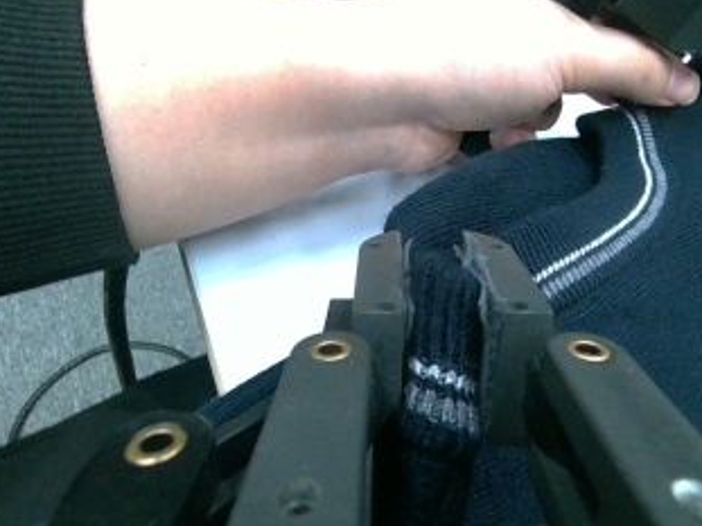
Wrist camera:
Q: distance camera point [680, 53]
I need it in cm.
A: Point [680, 53] sits about 17.7 cm away.
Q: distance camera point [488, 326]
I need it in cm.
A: Point [488, 326] sits about 8.4 cm away.
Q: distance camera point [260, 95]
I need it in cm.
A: Point [260, 95] sits about 15.2 cm away.
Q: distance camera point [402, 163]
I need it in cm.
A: Point [402, 163] sits about 19.0 cm away.
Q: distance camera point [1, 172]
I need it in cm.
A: Point [1, 172] sits about 13.6 cm away.
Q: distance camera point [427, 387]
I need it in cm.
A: Point [427, 387] sits about 8.4 cm away.
